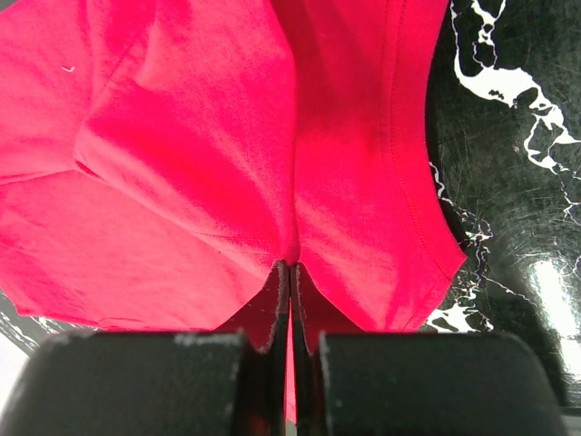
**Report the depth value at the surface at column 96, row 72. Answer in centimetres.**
Roughly 22.6 cm.

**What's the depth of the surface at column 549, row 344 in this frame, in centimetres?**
About 21.9 cm from the camera.

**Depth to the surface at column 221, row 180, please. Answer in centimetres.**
That's 20.5 cm.

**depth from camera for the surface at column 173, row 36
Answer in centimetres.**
I'd say 18.6 cm.

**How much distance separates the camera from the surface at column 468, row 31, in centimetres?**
Depth: 14.5 cm.

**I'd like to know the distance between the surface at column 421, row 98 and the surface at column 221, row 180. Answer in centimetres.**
Best guess: 11.4 cm.

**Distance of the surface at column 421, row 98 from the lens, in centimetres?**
Looks like 16.4 cm.

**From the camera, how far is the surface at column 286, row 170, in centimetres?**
18.8 cm, roughly.

